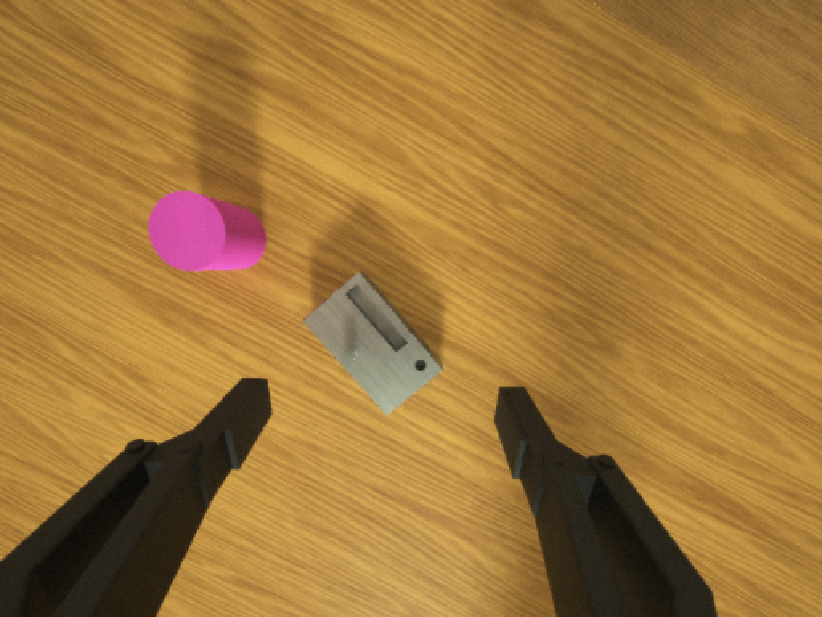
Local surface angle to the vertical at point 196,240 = 90°
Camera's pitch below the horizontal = 82°
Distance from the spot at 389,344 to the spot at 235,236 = 10.5cm
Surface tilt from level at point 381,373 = 0°
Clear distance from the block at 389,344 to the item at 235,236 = 5.0cm
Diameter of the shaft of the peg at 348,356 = 0.8cm
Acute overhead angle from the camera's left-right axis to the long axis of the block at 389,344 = 50°
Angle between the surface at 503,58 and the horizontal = 0°
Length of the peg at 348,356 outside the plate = 0.8cm
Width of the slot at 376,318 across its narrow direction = 1.0cm
